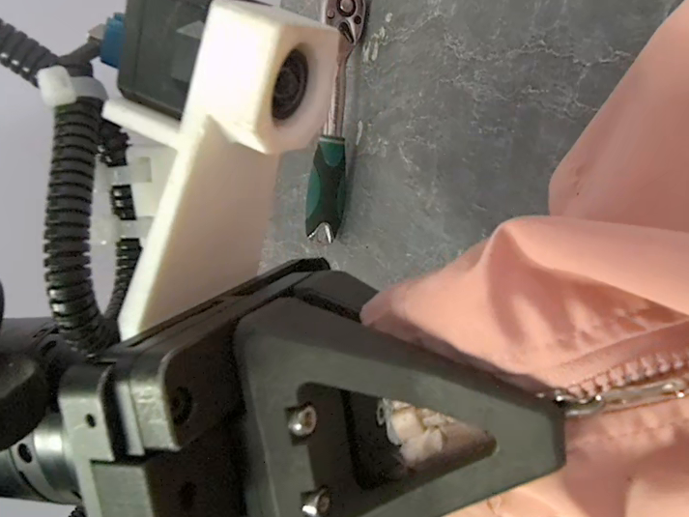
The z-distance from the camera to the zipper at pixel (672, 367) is 5.5in.
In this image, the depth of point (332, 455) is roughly 6.8in.
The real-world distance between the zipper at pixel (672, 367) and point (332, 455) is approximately 3.4in.
